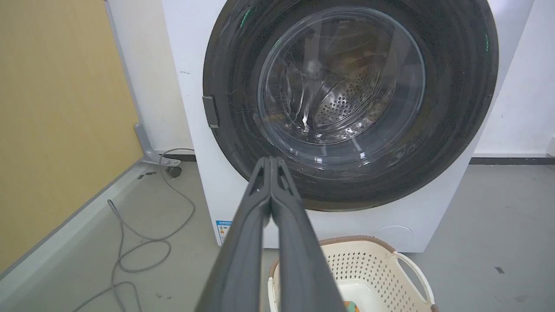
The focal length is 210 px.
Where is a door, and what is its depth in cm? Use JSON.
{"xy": [450, 99], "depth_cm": 36.0}
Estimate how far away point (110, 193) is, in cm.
89.6
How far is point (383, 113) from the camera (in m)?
0.457
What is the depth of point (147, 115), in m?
1.030
